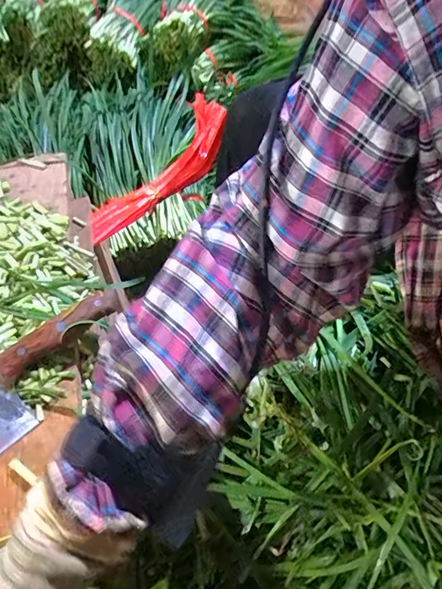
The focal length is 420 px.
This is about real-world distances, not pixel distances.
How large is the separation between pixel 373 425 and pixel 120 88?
784 mm

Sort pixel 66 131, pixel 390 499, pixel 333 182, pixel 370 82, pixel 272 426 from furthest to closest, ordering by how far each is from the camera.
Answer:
pixel 66 131, pixel 272 426, pixel 390 499, pixel 333 182, pixel 370 82

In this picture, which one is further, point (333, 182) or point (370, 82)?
point (333, 182)

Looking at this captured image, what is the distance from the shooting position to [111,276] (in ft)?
2.224

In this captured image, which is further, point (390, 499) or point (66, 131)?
point (66, 131)

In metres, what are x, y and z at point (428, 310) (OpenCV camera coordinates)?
(0.198, 0.015, 0.406)

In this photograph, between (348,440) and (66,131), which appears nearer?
(348,440)

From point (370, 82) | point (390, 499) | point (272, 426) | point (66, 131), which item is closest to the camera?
point (370, 82)

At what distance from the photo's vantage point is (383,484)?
36.3 centimetres

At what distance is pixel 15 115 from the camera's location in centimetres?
86.5

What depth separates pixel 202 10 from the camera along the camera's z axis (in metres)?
0.824

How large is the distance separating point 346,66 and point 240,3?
3.101 feet

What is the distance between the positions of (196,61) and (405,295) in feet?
2.141

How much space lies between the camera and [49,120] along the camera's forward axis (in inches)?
30.93

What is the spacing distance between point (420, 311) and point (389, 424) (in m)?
0.113

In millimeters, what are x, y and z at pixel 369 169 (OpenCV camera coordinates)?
(79, -66, 226)

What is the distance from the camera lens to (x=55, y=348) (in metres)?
0.397

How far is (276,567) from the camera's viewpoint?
35.9 centimetres

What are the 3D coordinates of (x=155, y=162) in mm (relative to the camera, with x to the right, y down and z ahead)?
(-117, -237, 763)

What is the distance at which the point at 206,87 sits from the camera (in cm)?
85.1

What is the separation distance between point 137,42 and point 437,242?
2.487ft

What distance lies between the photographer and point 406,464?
1.207 ft

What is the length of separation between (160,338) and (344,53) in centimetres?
17.5
